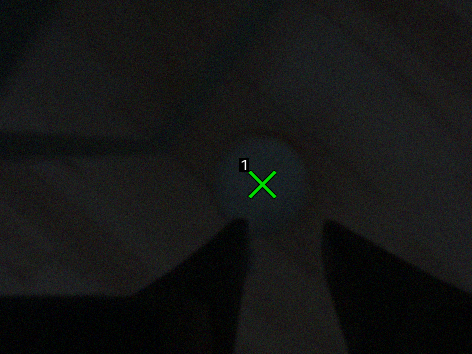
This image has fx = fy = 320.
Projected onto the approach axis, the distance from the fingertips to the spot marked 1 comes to 3 inches.
